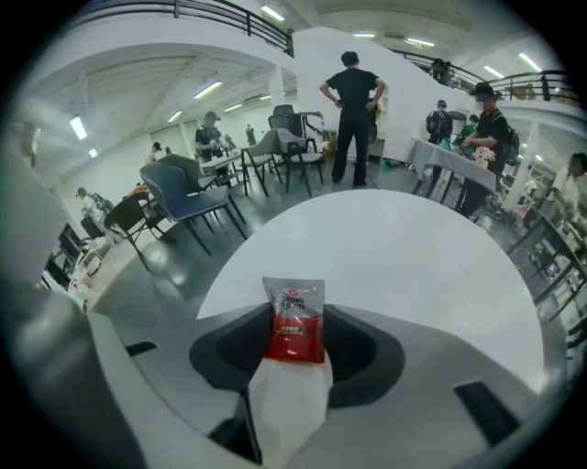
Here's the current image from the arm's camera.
Question: Which one's further back, the spot at pixel (x=301, y=239) or the spot at pixel (x=230, y=224)? Answer in JSON.
Answer: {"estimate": "spot at pixel (x=230, y=224)"}

Question: Which one's further back, the spot at pixel (x=275, y=111) or the spot at pixel (x=251, y=159)? Answer in JSON.
Answer: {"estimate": "spot at pixel (x=275, y=111)"}

Question: Which one's further back, the spot at pixel (x=235, y=238) or the spot at pixel (x=215, y=139)? Answer in JSON.
Answer: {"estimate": "spot at pixel (x=215, y=139)"}

